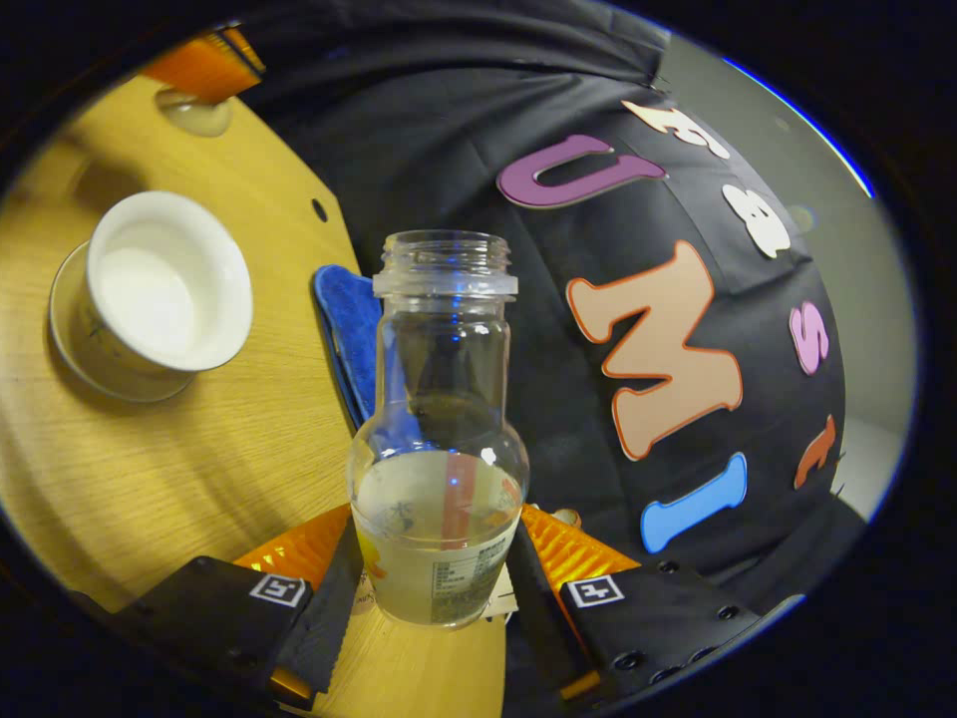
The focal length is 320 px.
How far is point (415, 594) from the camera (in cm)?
9.1
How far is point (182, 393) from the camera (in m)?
0.144
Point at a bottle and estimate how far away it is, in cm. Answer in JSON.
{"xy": [438, 462], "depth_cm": 8.6}
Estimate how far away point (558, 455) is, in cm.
50.2
